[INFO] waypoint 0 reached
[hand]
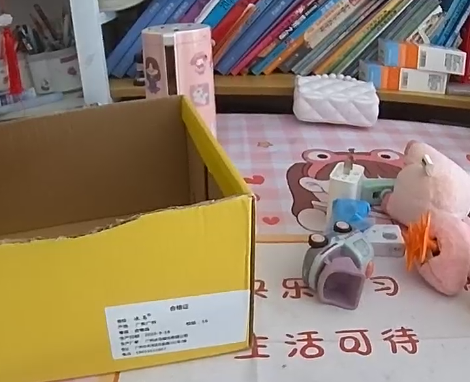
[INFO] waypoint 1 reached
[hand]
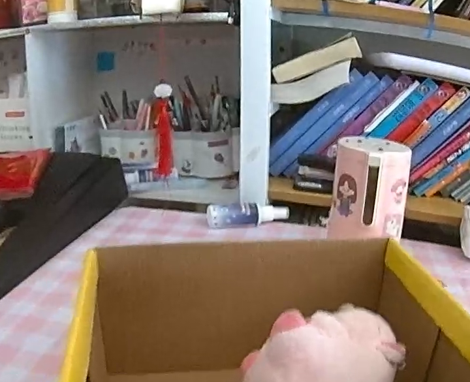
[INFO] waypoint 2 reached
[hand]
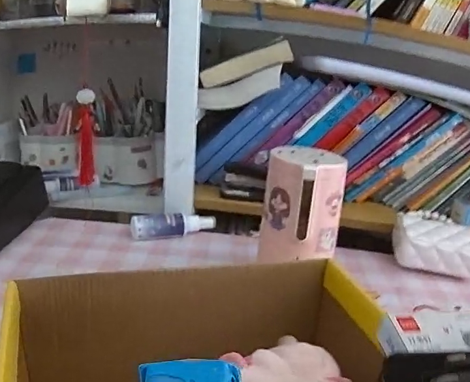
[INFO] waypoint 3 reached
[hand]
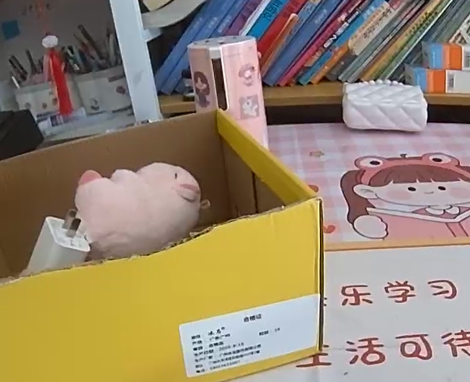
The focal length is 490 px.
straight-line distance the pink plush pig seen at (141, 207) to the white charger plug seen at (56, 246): 69 millimetres
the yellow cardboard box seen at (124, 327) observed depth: 260 millimetres
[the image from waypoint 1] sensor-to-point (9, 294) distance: 495 millimetres
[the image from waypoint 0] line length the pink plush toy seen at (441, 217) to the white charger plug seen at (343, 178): 101 millimetres
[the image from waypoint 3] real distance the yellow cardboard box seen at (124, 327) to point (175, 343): 33 millimetres
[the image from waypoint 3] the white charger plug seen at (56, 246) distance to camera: 306 millimetres
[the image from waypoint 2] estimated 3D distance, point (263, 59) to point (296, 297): 439 millimetres
